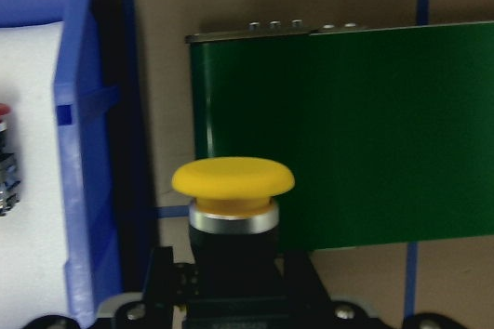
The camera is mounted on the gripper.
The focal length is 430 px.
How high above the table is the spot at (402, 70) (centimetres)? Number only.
7
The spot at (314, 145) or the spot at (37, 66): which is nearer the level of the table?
spot at (37, 66)
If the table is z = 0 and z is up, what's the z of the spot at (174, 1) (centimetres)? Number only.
0
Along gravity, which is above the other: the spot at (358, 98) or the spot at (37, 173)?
spot at (358, 98)
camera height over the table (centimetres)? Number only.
36
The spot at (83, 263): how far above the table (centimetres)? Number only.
14
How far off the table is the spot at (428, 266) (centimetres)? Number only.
0
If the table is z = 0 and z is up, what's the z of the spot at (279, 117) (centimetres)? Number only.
7
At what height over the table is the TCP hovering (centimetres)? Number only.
21
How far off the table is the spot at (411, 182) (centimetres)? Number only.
7
